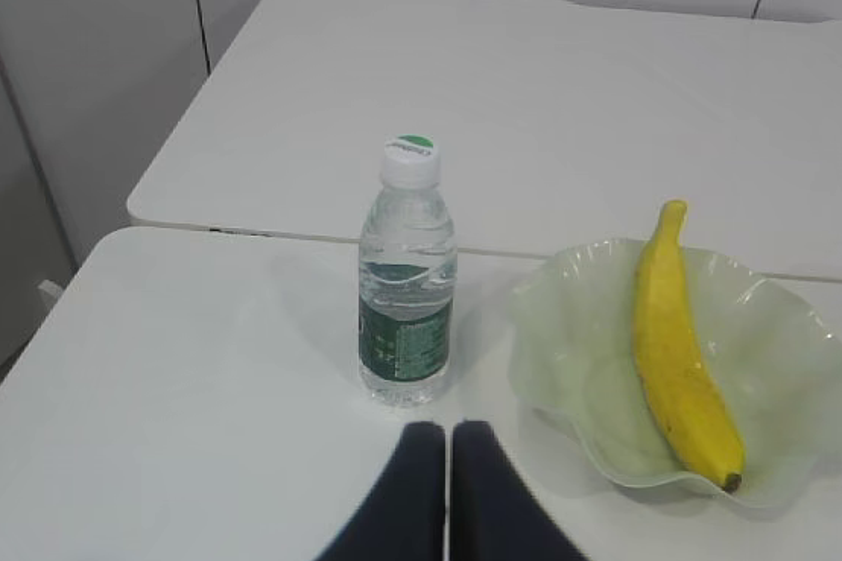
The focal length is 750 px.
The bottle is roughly 5.4 centimeters across.
